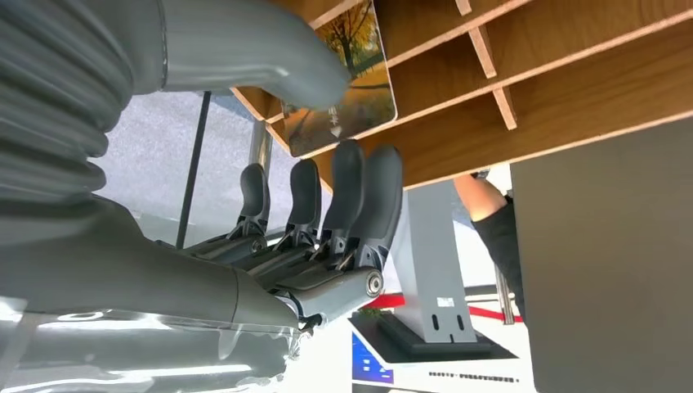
| deeper object, the card near (364, 100) vs pixel (481, 355) | Pixel (481, 355). |
| pixel (360, 128) camera distance | 14 cm. |
| Euclidean pixel (481, 355)–the card near (364, 100) | 90 cm. |
| 3D dist pixel (525, 33) to pixel (419, 176) | 7 cm. |
| farther from lens, pixel (419, 176) or pixel (373, 79) | Pixel (419, 176). |
| pixel (506, 79) to pixel (373, 79) straight line | 5 cm. |
| estimated depth of pixel (353, 65) | 13 cm. |
| distance camera to pixel (506, 79) | 13 cm. |
